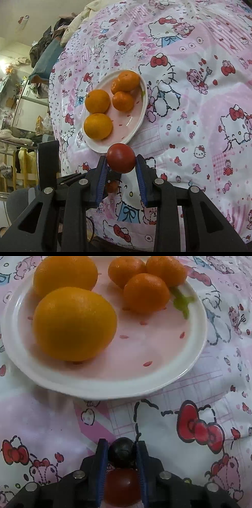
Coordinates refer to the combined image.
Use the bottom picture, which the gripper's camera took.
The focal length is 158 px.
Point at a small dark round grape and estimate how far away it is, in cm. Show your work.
Pixel: (121, 452)
Edges: (121, 468), (122, 437)
Apparent size = √((122 − 121)² + (468 − 437)²) = 31 px
Real size ≈ 2.3 cm
Depth = focal length × real size ÷ apparent size = 158 × 2.3 ÷ 31 = 11.7 cm
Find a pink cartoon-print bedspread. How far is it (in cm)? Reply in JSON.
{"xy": [18, 415], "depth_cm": 10.5}
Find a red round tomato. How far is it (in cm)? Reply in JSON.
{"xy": [120, 488], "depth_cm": 9.9}
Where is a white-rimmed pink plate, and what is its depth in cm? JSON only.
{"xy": [171, 374], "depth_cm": 11.1}
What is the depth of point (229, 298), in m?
0.154
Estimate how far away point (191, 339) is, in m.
0.124
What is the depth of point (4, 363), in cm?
10.8
